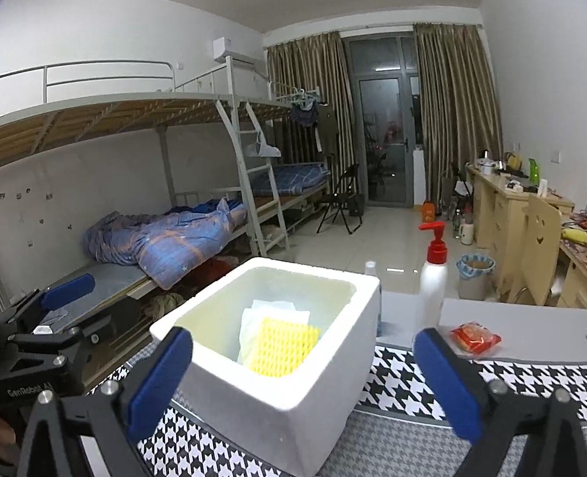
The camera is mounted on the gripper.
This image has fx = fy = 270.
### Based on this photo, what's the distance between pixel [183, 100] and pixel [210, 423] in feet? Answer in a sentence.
The direct distance between pixel [183, 100] and pixel [210, 423] works out to 5.9 feet.

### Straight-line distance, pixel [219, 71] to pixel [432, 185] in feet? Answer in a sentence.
The 3D distance between pixel [219, 71] and pixel [432, 185] comes to 10.3 feet.

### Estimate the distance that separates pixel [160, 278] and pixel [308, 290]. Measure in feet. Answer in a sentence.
The 3D distance between pixel [160, 278] and pixel [308, 290] comes to 4.1 feet.

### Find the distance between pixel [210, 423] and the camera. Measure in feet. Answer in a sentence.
The distance from the camera to pixel [210, 423] comes out to 0.8 feet.

